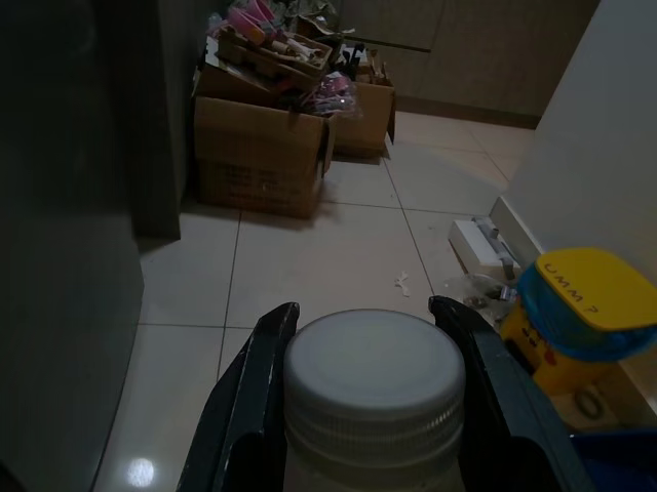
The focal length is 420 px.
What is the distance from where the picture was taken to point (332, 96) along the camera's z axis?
3.718ft

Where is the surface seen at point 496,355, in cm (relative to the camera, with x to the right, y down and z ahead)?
(3.2, 2.1, 7.9)

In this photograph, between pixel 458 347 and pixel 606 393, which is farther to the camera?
pixel 606 393

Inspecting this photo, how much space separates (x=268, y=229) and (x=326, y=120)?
1.152ft

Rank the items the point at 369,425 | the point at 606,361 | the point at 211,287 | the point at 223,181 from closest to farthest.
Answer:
the point at 369,425 → the point at 606,361 → the point at 211,287 → the point at 223,181

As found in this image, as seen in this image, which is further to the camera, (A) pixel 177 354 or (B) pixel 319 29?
(B) pixel 319 29

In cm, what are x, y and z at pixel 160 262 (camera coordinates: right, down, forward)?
(-42.1, 5.2, 104.6)

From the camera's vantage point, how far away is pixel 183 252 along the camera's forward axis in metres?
1.086

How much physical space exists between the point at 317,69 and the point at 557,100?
2.212 ft

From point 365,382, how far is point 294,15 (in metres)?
1.579

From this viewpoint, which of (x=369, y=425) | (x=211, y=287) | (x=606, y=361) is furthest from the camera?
(x=211, y=287)

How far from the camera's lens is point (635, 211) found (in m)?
0.898

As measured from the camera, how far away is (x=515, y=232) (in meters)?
1.311

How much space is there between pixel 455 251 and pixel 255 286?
0.618 meters

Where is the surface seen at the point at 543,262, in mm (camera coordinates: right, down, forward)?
(451, 44, 878)

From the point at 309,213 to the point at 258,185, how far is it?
0.179 metres

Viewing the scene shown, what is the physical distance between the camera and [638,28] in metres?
0.917

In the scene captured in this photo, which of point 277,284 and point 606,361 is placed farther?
point 277,284

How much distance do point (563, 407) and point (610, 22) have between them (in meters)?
0.904

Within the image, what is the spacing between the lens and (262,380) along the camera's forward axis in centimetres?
7.4

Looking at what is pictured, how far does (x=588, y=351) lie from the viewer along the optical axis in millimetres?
788

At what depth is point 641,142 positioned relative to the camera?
2.915 ft

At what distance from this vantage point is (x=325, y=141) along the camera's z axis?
1130mm
